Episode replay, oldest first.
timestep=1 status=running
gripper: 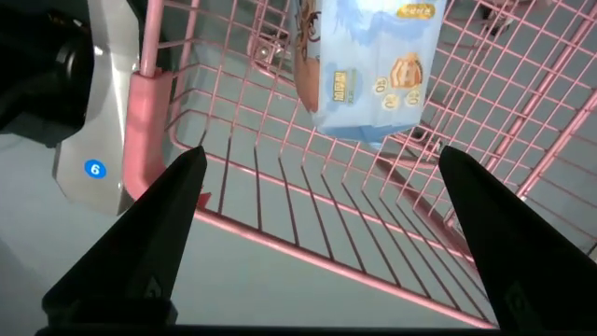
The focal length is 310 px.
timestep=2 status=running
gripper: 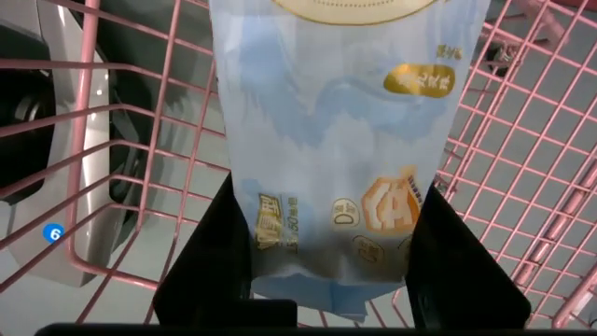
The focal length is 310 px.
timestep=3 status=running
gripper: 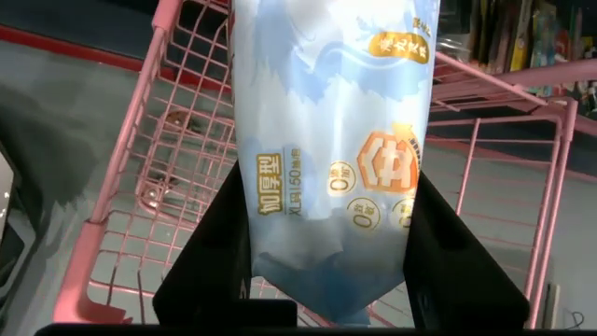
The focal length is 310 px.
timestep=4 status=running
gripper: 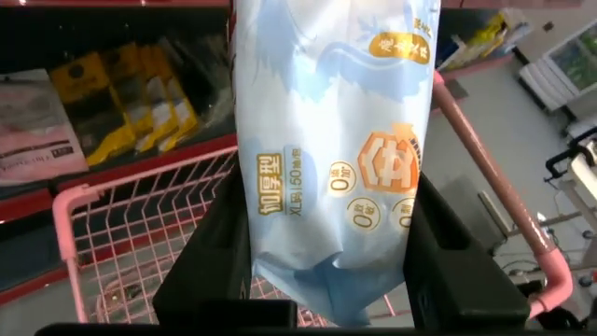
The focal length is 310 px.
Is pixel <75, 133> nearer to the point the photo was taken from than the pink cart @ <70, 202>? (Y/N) N
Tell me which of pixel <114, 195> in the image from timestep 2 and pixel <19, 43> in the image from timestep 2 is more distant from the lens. pixel <114, 195> in the image from timestep 2
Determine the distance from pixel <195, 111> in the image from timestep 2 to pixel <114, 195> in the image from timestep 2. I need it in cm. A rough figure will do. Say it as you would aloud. twenty-seven centimetres
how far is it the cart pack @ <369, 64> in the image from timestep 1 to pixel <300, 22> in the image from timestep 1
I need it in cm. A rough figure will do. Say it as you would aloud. five centimetres
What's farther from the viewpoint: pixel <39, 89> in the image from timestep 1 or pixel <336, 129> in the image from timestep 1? pixel <39, 89> in the image from timestep 1
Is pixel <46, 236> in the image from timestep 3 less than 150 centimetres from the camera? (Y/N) Y
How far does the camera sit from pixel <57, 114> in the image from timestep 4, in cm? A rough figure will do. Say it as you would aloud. fifty-five centimetres
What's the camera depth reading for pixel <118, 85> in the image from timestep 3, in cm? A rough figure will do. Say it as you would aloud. eighty-three centimetres
